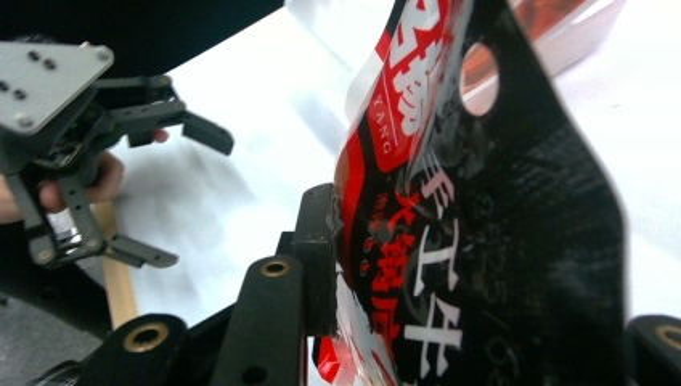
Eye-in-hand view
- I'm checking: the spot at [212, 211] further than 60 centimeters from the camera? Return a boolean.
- False
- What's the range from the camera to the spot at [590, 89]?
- Approx. 26.6 centimeters
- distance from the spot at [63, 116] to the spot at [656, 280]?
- Approx. 34.6 centimeters
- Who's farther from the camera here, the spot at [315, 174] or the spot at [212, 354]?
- The spot at [315, 174]
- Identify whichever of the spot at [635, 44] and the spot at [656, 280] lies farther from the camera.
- The spot at [635, 44]
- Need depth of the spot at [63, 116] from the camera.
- Approx. 20.0 centimeters
